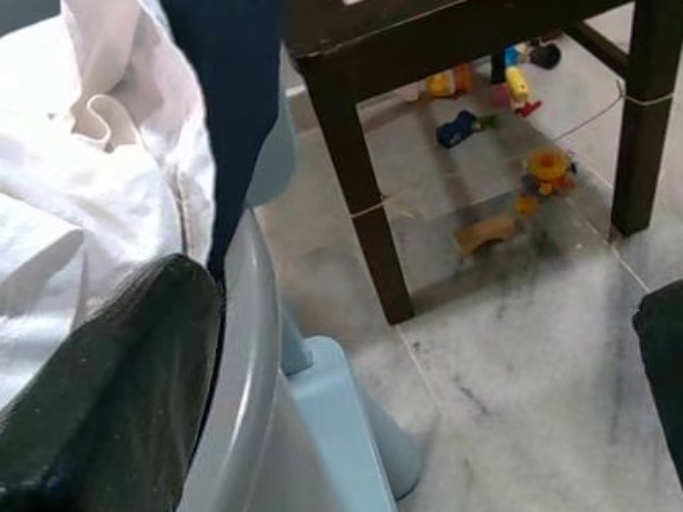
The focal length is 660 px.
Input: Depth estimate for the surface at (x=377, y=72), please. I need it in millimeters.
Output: 593 millimeters, roughly.
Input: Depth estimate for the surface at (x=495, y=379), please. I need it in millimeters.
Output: 804 millimeters, roughly.
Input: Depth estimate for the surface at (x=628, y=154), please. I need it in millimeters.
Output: 801 millimeters, roughly.
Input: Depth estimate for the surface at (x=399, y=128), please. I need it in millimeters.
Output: 1129 millimeters, roughly.
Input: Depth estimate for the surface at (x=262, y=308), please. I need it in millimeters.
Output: 211 millimeters, roughly.
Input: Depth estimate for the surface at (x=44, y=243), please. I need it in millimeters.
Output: 187 millimeters, roughly.
